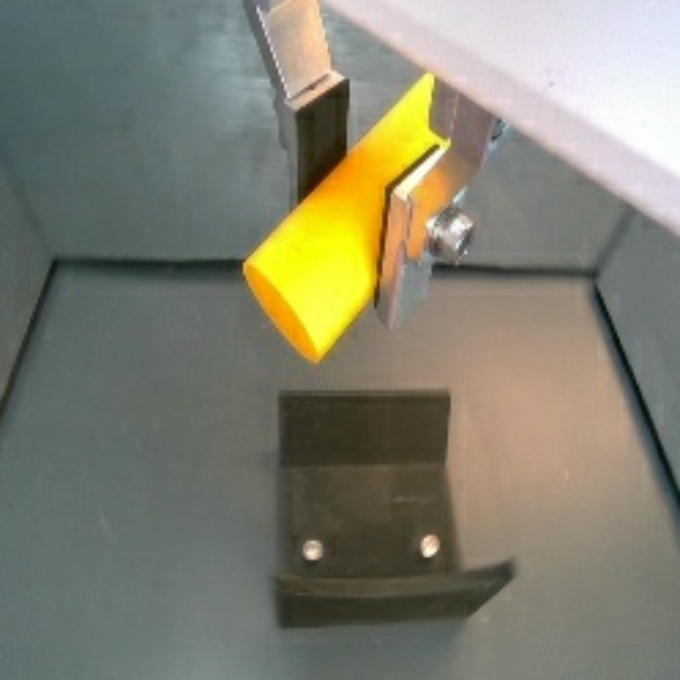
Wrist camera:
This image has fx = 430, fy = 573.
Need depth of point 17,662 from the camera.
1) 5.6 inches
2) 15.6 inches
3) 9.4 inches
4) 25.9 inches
3
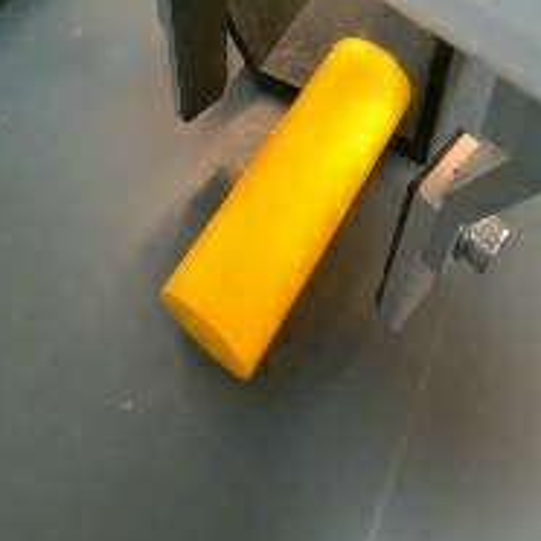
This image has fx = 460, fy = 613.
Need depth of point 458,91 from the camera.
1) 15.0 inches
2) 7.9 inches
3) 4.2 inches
2
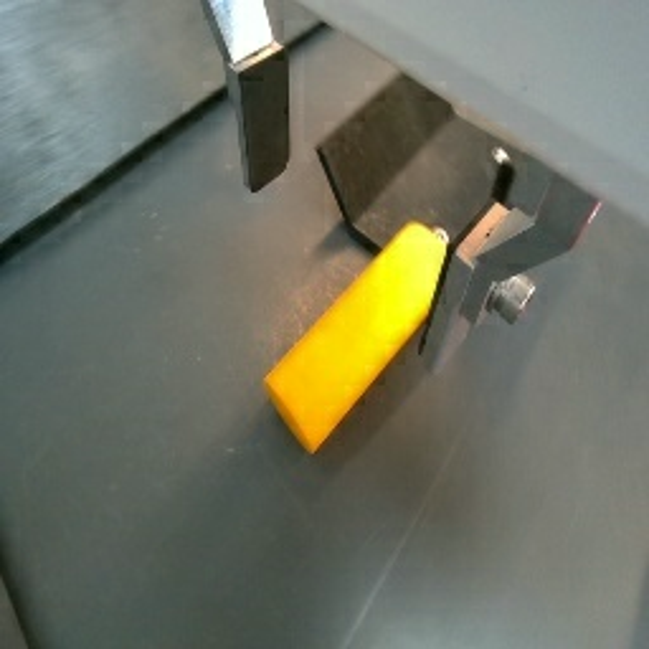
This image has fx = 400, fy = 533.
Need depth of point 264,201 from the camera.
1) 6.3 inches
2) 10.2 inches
2
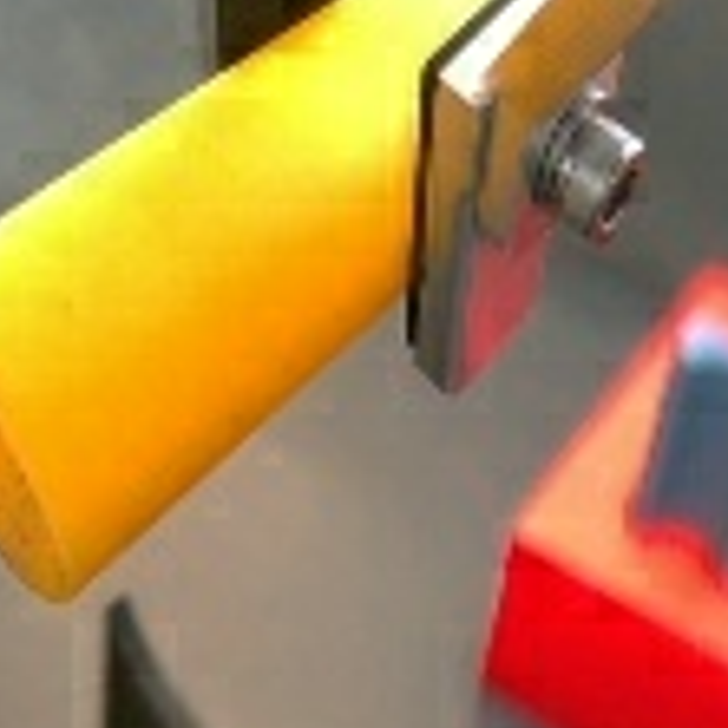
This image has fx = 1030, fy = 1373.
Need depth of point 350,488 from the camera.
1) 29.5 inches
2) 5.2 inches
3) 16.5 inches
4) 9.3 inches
3
